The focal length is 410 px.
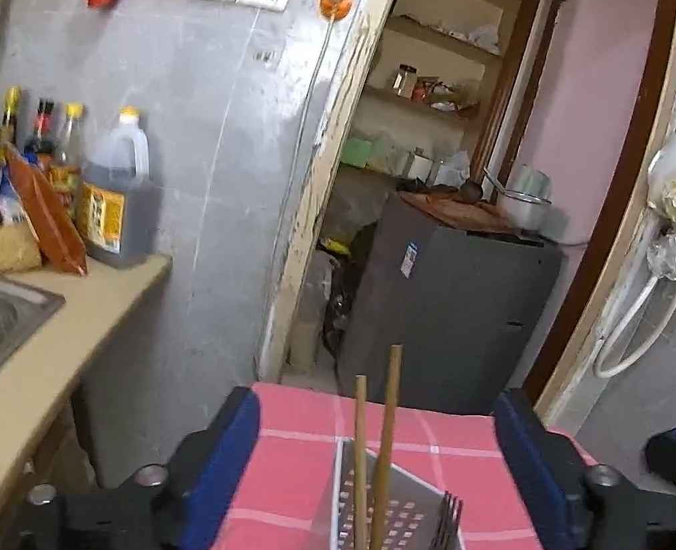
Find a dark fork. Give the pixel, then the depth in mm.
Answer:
(431, 549), 187 mm

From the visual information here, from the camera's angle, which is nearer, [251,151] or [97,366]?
[251,151]

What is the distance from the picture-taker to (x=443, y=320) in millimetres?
1215

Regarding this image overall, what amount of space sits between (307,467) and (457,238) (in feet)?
2.931

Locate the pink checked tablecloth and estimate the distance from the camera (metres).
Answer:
[292,463], 0.360 metres

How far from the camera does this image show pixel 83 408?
0.798 m

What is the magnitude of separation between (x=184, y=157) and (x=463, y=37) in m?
1.660

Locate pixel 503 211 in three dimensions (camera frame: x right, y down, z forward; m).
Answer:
(0.553, -0.217, 1.295)

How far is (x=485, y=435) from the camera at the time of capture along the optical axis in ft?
1.453

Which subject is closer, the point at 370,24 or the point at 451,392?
the point at 370,24

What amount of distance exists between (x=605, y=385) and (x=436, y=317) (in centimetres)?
53.8

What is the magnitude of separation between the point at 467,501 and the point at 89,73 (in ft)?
2.804

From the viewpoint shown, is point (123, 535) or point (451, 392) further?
point (451, 392)

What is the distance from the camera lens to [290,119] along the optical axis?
25.32 inches

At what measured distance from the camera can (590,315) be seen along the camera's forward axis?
0.844 metres

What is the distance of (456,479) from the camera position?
14.74 inches

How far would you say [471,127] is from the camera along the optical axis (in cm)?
193.6

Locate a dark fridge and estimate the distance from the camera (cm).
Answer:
(445, 303), 119.3 cm

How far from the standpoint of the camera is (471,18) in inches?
68.32

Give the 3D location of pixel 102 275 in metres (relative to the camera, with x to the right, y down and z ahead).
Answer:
(-0.372, -0.002, 0.572)
